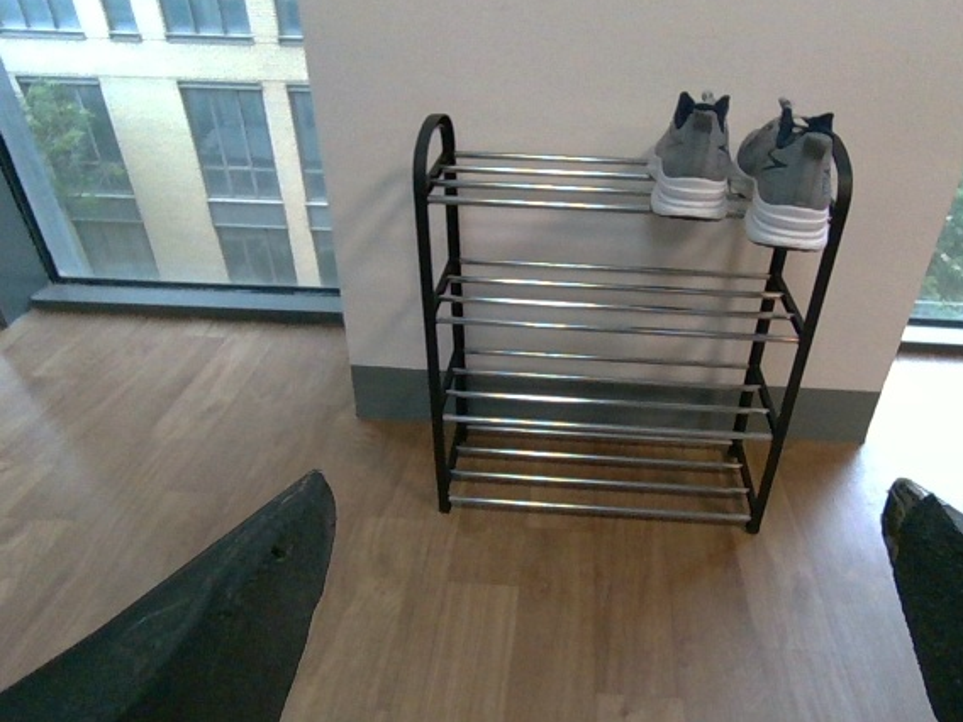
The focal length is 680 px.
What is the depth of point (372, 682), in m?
0.773
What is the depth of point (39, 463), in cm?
108.6
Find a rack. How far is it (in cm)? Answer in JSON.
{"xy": [560, 419], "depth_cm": 110.6}
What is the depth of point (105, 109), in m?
1.342
